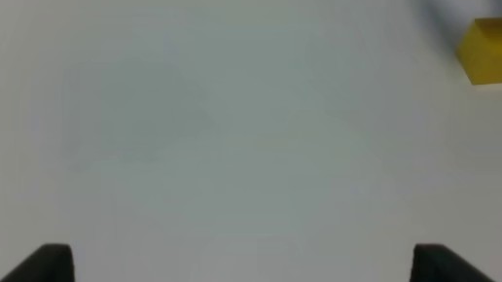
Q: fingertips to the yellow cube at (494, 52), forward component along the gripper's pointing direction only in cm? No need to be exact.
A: 33
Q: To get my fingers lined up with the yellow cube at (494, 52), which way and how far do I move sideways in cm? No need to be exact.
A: right: 20
